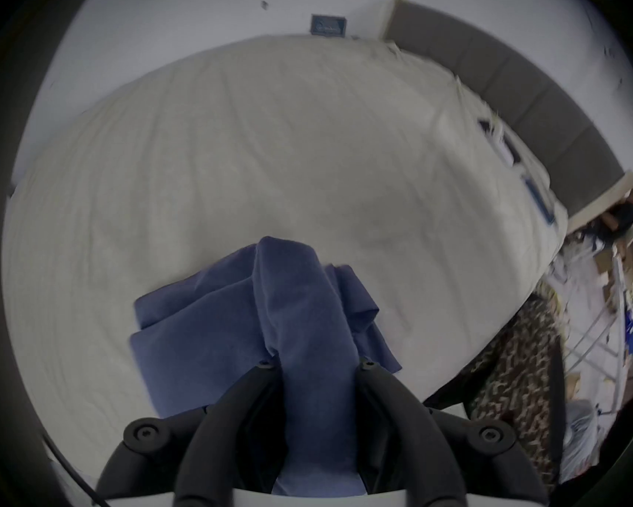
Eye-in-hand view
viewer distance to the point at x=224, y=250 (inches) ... 7.8
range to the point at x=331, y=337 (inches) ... 4.0
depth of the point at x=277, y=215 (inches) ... 8.7
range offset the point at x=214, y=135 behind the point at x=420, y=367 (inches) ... 3.0
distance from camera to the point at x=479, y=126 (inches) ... 14.9
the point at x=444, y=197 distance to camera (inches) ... 10.3
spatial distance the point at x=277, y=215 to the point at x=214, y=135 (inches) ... 7.0
